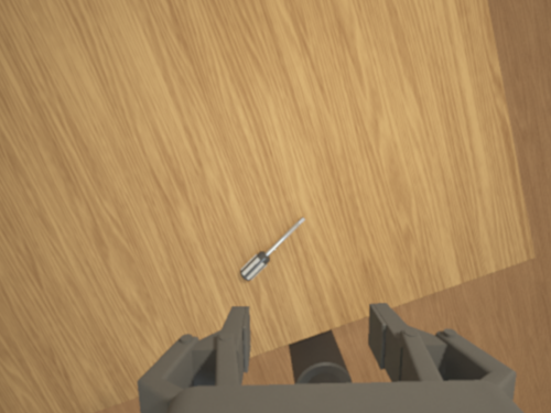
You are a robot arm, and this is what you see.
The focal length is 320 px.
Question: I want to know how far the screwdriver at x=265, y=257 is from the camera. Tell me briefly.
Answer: 445 millimetres or so.

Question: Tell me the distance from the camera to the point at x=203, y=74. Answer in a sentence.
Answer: That's 412 millimetres.

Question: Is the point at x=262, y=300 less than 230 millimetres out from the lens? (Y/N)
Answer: N

